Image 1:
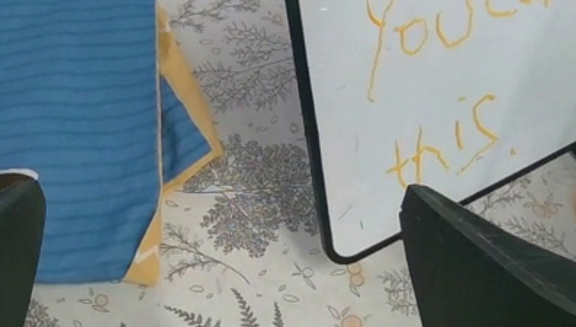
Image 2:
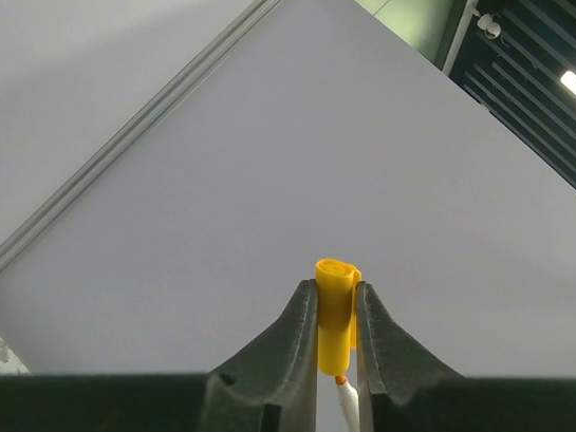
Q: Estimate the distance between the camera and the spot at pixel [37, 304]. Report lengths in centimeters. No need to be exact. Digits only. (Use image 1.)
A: 37
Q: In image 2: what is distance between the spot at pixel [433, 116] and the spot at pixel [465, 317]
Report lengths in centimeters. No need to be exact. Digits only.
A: 39
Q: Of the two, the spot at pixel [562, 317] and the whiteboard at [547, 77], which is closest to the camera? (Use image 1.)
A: spot at pixel [562, 317]
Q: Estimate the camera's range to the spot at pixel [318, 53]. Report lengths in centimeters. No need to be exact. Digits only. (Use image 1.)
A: 32
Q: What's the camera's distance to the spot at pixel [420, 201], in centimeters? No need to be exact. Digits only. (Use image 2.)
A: 85
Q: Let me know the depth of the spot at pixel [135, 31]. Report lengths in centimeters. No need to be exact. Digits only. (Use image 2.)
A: 80
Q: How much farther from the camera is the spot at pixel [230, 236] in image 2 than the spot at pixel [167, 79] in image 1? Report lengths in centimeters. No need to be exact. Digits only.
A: 47
